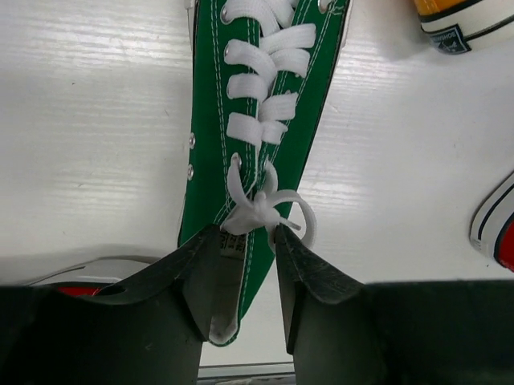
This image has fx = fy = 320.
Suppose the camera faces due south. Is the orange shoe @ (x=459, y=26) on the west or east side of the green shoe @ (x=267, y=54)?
west
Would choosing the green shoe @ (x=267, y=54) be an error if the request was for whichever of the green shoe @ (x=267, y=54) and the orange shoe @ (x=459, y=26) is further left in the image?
no
